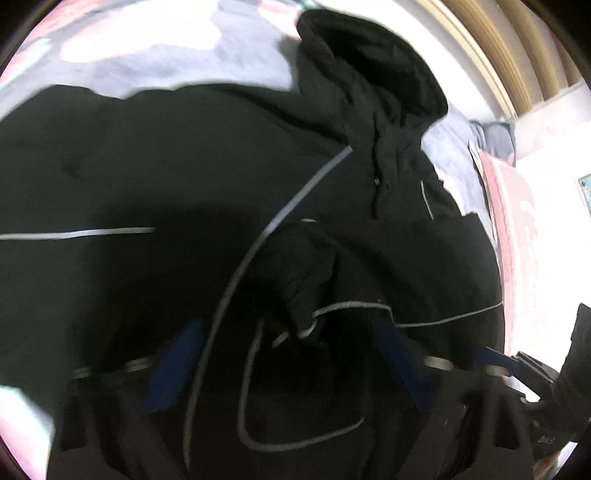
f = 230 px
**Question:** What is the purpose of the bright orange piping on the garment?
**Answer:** The piping is not orange; it is light grey.

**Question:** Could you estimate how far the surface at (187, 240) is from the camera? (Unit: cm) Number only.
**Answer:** 11.8

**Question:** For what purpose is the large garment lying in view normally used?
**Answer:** Wearing on the upper body

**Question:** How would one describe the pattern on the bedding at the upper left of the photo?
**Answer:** The bedding bears pale pink patches on a greyish-lavender background.

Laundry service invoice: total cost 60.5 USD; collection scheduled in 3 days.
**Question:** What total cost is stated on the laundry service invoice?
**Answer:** 60.5 USD

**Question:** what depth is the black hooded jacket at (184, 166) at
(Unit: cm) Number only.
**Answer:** 12.0

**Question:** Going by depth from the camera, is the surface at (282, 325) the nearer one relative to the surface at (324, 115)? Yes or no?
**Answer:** Yes.

